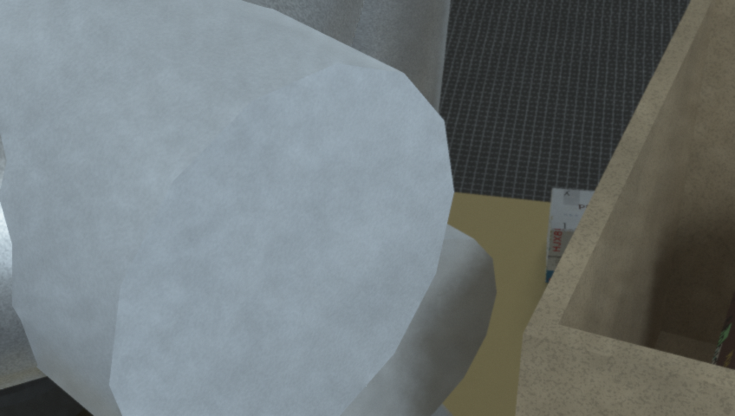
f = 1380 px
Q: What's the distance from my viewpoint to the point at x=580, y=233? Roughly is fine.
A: 50 cm.
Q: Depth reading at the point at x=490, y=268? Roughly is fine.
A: 60 cm.
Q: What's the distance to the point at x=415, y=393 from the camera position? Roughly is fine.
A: 60 cm.
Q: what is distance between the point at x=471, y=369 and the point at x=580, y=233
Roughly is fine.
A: 28 cm.
